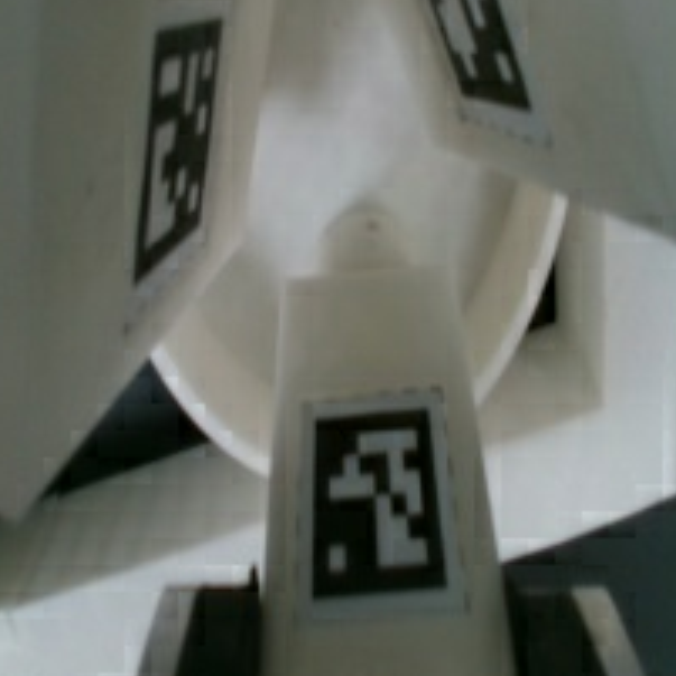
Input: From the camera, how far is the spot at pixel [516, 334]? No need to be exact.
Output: 5 inches
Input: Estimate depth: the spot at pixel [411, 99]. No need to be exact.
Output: 5 inches
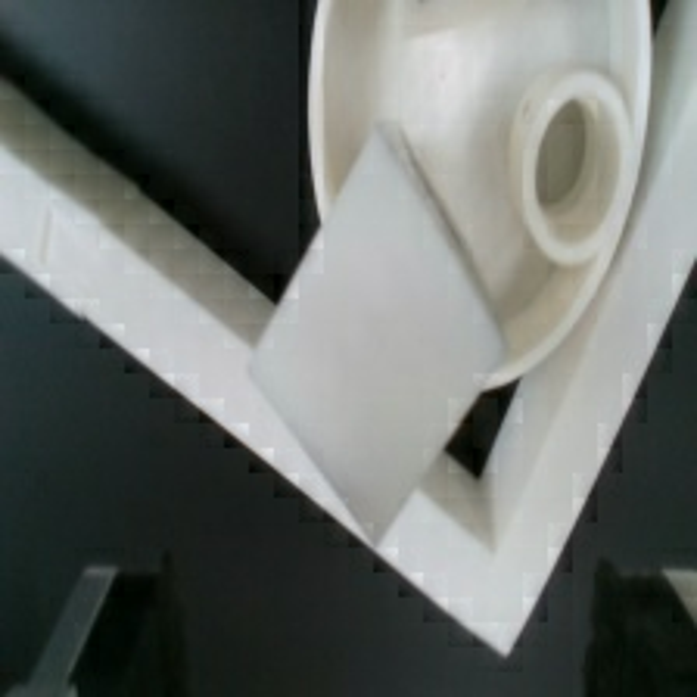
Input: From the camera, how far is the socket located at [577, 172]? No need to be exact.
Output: 7 inches
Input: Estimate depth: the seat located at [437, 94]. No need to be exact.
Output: 7 inches
